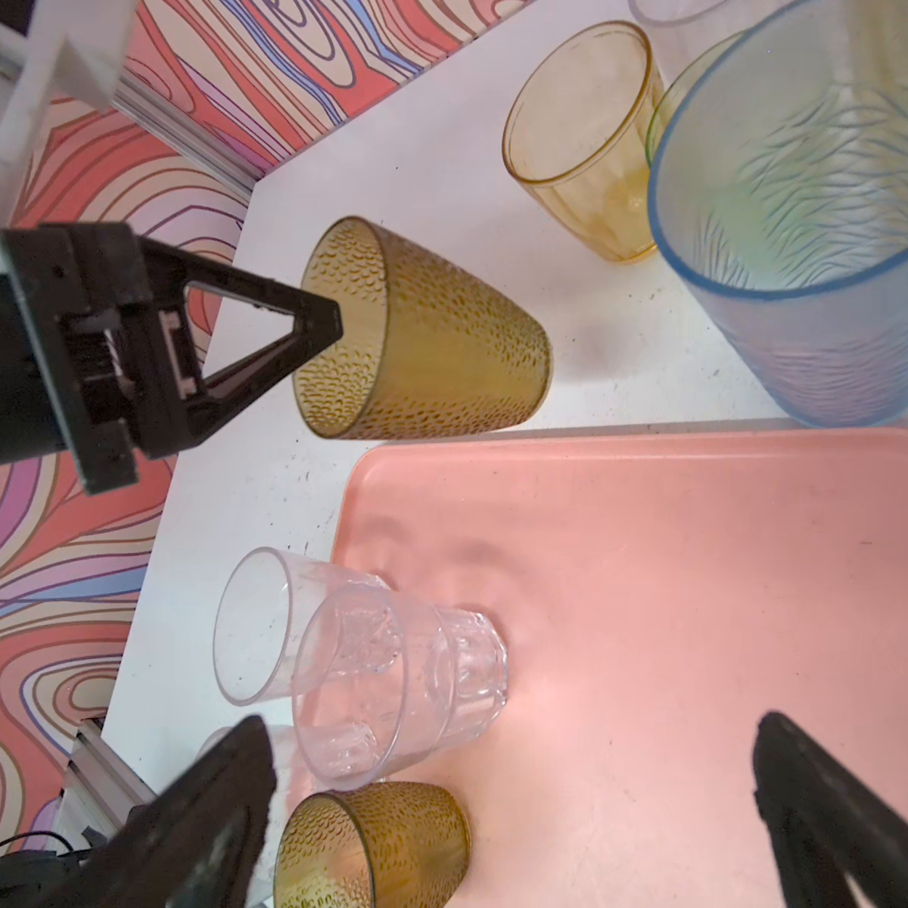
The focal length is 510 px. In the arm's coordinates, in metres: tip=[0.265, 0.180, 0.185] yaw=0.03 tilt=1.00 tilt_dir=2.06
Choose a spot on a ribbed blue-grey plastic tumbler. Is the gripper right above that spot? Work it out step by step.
Ribbed blue-grey plastic tumbler: at (848, 140)
Where the gripper would land: (729, 707)
Error right in the image: about 0.084 m
Error up in the image: about 0.161 m
Image right, in the arm's axes = (cos(yaw), sin(yaw)) = (cos(0.03), sin(0.03)) = (1.000, 0.030)
Image up, in the arm's axes = (-sin(yaw), cos(yaw)) = (-0.030, 1.000)
Move = error right * image right + error up * image up = 0.084 * (1.000, 0.030) + 0.161 * (-0.030, 1.000) = (0.079, 0.164) m
New position = tip + move = (0.265, 0.180) + (0.079, 0.164) = (0.344, 0.344) m
Distance to move = sqrt(0.079^2 + 0.164^2) = 0.182 m
Lined up (within 0.02 m)? 0.182 >= 0.02, so no
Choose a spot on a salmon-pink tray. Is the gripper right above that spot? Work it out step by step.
Salmon-pink tray: at (702, 581)
Where the gripper would land: (729, 707)
Error right in the image: about -0.004 m
Error up in the image: about 0.052 m
Image right, in the arm's axes = (cos(yaw), sin(yaw)) = (cos(0.03), sin(0.03)) = (1.000, 0.030)
Image up, in the arm's axes = (-sin(yaw), cos(yaw)) = (-0.030, 1.000)
Move = error right * image right + error up * image up = -0.004 * (1.000, 0.030) + 0.052 * (-0.030, 1.000) = (-0.006, 0.052) m
New position = tip + move = (0.265, 0.180) + (-0.006, 0.052) = (0.259, 0.232) m
Distance to move = sqrt((-0.006)^2 + 0.052^2) = 0.052 m
Lined up (within 0.02 m)? 0.052 >= 0.02, so no
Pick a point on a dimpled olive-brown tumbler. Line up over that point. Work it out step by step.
Dimpled olive-brown tumbler: at (440, 361)
Where the gripper would land: (729, 707)
Error right in the image: about -0.063 m
Error up in the image: about 0.121 m
Image right, in the arm's axes = (cos(yaw), sin(yaw)) = (cos(0.03), sin(0.03)) = (1.000, 0.030)
Image up, in the arm's axes = (-sin(yaw), cos(yaw)) = (-0.030, 1.000)
Move = error right * image right + error up * image up = -0.063 * (1.000, 0.030) + 0.121 * (-0.030, 1.000) = (-0.067, 0.119) m
New position = tip + move = (0.265, 0.180) + (-0.067, 0.119) = (0.198, 0.299) m
Distance to move = sqrt((-0.067)^2 + 0.119^2) = 0.137 m
Lined up before the move (within 0.02 m)? 0.137 >= 0.02, so no
